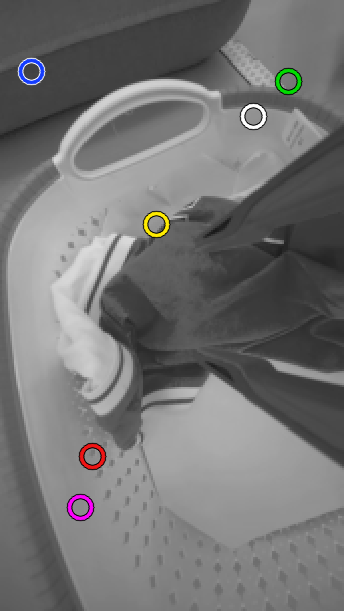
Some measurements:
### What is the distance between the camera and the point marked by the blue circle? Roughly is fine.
In camera coordinates, the point marked by the blue circle has a depth of 25cm.

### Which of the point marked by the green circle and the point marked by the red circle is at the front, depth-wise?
Depth-wise, of the point marked by the green circle and the point marked by the red circle, the nearer is the point marked by the red circle.

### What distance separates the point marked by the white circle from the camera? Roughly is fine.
From the lens, the point marked by the white circle is about 14cm away.

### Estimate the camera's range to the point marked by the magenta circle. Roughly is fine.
The camera is separated from the point marked by the magenta circle by 12cm.

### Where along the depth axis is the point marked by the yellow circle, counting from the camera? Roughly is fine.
The point marked by the yellow circle has a depth from the camera of 19cm.

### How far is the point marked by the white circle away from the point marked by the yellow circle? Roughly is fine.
distance from the point marked by the white circle to the point marked by the yellow circle is roughly 10cm

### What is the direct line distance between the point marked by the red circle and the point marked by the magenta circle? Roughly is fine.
The distance of the point marked by the red circle from the point marked by the magenta circle is about 3cm.

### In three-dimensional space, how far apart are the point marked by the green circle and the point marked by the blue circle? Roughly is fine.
The point marked by the blue circle lies at a distance from the point marked by the green circle of about 39cm.

